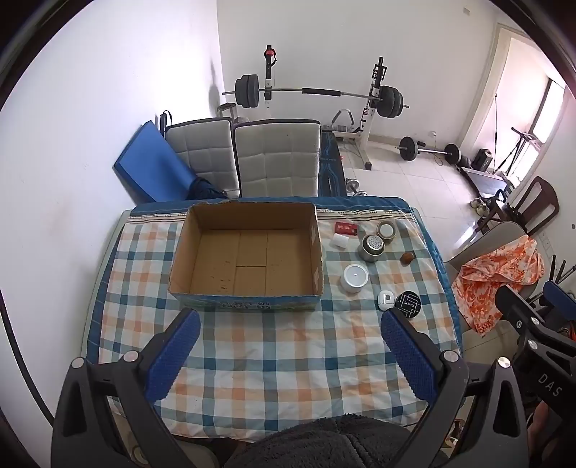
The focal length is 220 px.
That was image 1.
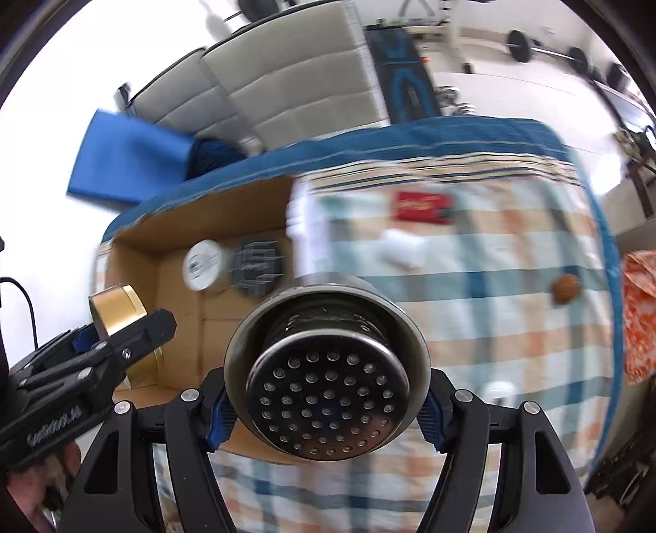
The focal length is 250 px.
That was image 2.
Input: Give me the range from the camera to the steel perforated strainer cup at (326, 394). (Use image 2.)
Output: Around 2.7 in.
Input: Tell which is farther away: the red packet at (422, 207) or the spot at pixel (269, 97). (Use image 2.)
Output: The spot at pixel (269, 97) is further.
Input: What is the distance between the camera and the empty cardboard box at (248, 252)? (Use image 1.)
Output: The depth is 23.7 in.
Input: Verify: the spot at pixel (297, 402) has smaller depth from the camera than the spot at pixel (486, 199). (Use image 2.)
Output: Yep
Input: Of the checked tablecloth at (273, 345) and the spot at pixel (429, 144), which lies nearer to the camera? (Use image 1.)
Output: The checked tablecloth at (273, 345) sits closer.
